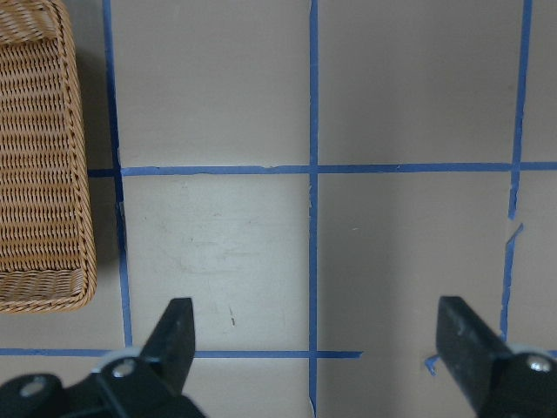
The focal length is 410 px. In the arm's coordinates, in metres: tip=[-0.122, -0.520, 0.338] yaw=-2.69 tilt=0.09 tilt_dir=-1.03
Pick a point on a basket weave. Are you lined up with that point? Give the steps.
Basket weave: pixel (47, 248)
Going straight down, the gripper lands at: (304, 206)
Offset right in the picture ≈ -0.308 m
Offset up in the picture ≈ -0.045 m
Picture right, in the arm's axes = (cos(yaw), sin(yaw)) = (cos(-2.69), sin(-2.69)) = (-0.900, -0.436)
Picture up, in the arm's axes = (-sin(yaw), cos(yaw)) = (0.436, -0.900)
Move = offset right × picture right + offset up × picture up = -0.308 × (-0.900, -0.436) + (-0.045) × (0.436, -0.900) = (0.258, 0.175) m
Goal = tip + move = (-0.122, -0.520) + (0.258, 0.175) = (0.136, -0.345) m
Distance to move = √(0.258² + 0.175²) = 0.312 m
Lined up (within 0.02 m)? 0.312 ≥ 0.02, so no
